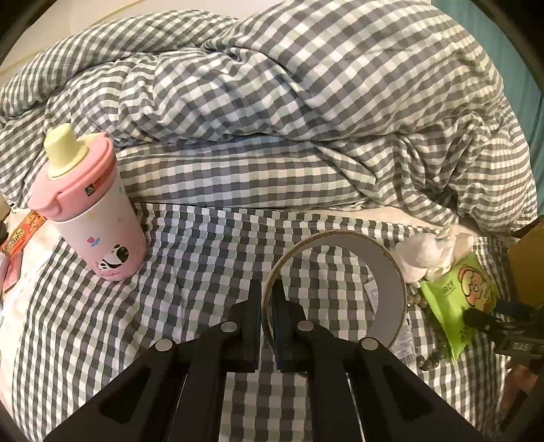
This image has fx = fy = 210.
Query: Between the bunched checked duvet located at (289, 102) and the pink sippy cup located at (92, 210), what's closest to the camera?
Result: the pink sippy cup
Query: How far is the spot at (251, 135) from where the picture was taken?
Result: 20.8 cm
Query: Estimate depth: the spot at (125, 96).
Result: 15.3 cm
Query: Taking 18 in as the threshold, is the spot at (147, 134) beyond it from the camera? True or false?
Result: false
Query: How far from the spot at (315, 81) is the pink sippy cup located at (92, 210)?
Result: 20.0 cm
